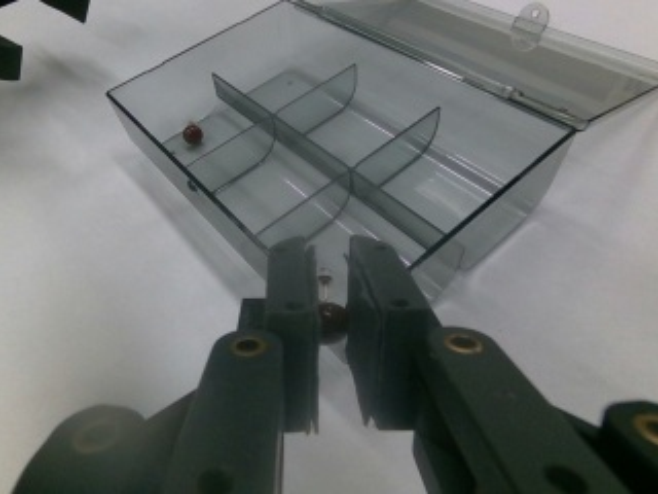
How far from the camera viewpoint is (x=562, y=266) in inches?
7.59

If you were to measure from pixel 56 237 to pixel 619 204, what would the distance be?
273 mm

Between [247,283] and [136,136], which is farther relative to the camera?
[136,136]

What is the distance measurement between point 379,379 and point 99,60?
355mm

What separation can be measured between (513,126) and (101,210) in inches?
8.15

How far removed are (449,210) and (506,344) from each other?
6.7 centimetres

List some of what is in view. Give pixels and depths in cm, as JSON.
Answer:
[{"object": "dark red bead", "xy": [194, 132], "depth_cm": 25.0}, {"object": "small dark bead", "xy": [332, 315], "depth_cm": 9.3}]

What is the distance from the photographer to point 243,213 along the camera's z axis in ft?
0.725

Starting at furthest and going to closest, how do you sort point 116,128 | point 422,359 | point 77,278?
point 116,128 → point 77,278 → point 422,359

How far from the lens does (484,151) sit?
0.225 m

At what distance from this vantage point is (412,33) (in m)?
0.307

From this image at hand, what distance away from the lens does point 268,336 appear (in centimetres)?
6.9

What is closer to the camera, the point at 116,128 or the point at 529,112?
the point at 529,112

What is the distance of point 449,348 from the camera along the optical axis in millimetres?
69

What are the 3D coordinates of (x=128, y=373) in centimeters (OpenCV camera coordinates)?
(-8.2, 5.2, 17.6)

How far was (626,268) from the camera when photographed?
0.625ft

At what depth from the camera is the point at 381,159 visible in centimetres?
21.1

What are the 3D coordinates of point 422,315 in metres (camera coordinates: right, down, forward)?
(0.015, 0.011, 0.074)
